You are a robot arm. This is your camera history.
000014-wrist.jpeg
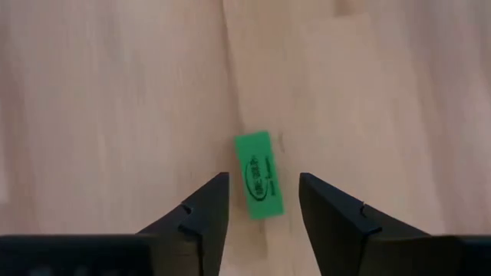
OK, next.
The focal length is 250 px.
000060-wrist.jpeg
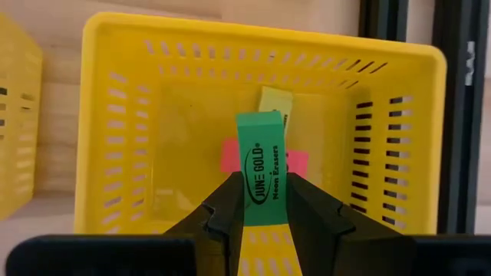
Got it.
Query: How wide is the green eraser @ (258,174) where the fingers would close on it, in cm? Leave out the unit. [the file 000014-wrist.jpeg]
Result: 2.0
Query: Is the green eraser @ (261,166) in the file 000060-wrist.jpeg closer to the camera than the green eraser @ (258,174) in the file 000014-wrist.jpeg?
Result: yes
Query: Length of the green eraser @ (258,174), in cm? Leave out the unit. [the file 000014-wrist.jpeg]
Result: 4.8
